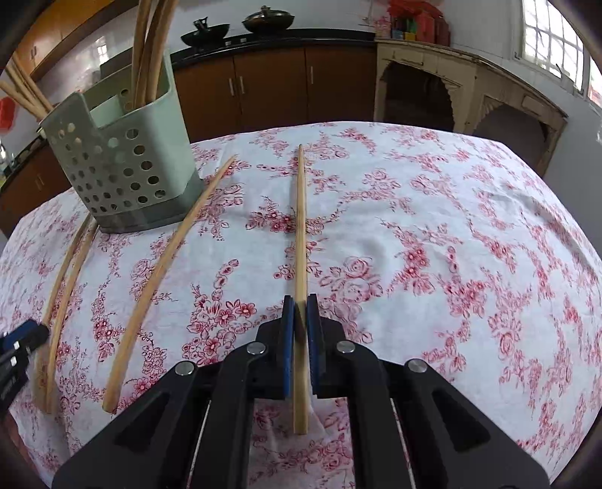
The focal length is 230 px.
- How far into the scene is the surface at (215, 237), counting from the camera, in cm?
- approx. 17.1 centimetres
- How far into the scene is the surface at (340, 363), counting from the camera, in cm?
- approx. 7.4 centimetres
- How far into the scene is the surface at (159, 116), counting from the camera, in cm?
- approx. 12.3 centimetres
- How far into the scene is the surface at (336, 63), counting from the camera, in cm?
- approx. 98.5 centimetres
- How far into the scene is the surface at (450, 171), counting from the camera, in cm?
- approx. 23.1 centimetres
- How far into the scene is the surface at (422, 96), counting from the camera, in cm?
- approx. 111.0 centimetres
